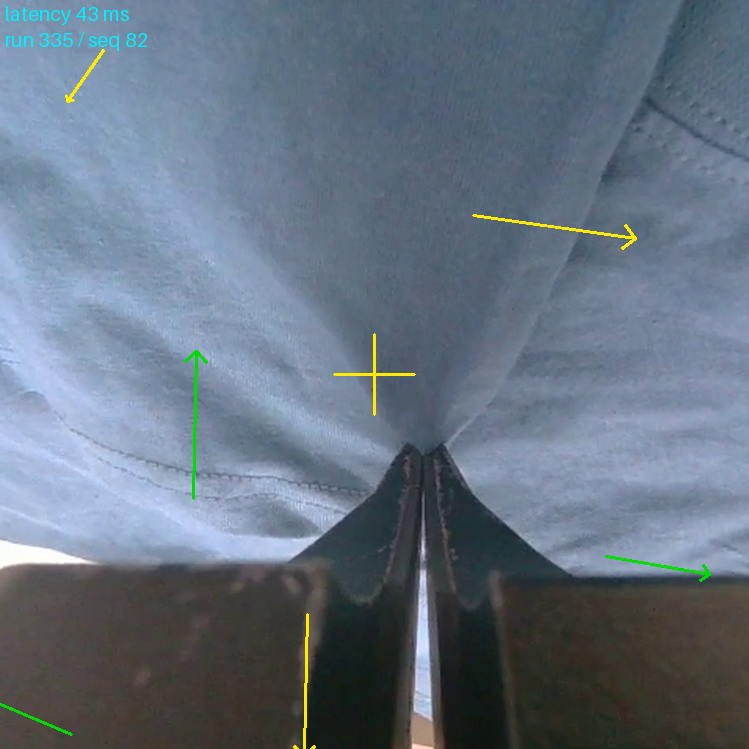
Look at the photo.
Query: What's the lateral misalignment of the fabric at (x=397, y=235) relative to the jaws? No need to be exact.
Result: Left by 4 mm
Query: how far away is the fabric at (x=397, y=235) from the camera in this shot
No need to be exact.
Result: 103 mm
